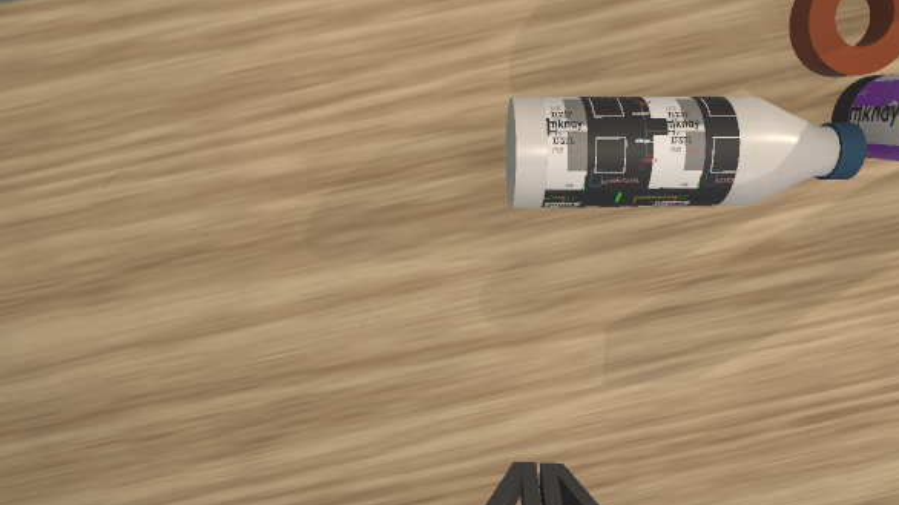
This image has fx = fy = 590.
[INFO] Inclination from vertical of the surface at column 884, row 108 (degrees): 0°
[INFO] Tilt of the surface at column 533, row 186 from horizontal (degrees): 31°
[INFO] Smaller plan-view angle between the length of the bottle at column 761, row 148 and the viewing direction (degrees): 87°
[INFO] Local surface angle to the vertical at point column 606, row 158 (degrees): 88°
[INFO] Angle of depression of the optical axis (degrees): 77°
